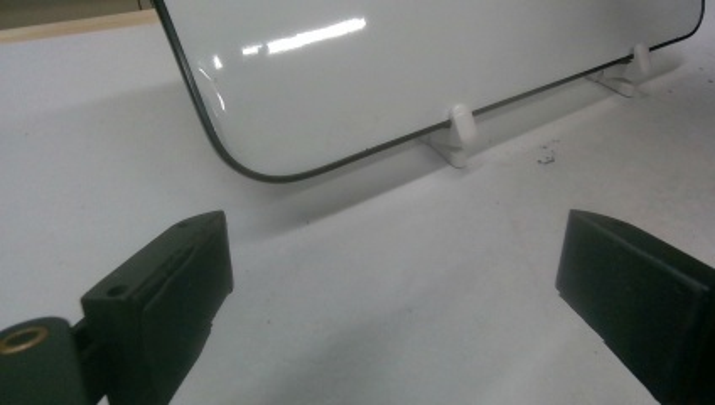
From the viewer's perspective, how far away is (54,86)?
0.823 feet

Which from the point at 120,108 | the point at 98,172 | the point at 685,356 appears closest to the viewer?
the point at 685,356

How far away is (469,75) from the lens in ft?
0.654

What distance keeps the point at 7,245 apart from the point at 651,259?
0.785 feet

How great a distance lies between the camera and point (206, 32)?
5.74 inches

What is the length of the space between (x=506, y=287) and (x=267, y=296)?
0.346 ft

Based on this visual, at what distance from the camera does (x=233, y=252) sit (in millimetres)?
170

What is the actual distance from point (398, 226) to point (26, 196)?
0.630 ft

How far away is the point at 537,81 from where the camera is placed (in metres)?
0.222

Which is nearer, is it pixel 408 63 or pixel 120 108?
pixel 408 63

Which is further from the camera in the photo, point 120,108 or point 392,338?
point 120,108

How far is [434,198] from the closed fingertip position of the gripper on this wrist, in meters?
0.089

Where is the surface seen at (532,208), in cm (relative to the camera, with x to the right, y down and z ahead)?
(9.3, 0.3, 19.5)

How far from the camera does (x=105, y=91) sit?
250 mm

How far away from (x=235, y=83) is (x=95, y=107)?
0.150 metres

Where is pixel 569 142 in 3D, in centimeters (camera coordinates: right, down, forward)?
(13.6, -3.9, 23.4)

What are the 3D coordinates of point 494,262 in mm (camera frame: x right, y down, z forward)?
(64, 28, 172)

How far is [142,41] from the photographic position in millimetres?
296

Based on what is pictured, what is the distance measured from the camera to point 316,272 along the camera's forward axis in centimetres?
16.4

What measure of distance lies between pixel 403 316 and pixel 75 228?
161 mm

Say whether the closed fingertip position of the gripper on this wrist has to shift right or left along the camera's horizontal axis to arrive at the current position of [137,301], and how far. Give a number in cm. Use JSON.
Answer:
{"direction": "left", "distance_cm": 4.5}

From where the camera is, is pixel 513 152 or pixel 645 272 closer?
pixel 645 272

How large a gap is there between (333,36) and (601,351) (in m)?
0.175

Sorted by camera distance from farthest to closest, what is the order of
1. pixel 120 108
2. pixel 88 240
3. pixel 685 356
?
pixel 120 108 > pixel 88 240 > pixel 685 356

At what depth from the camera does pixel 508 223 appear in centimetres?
18.7

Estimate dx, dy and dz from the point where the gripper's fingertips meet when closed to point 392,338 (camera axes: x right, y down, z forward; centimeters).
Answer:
(0.4, 4.7, 3.3)

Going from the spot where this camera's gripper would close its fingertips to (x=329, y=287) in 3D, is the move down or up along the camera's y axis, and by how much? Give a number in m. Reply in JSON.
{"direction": "down", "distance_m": 0.030}
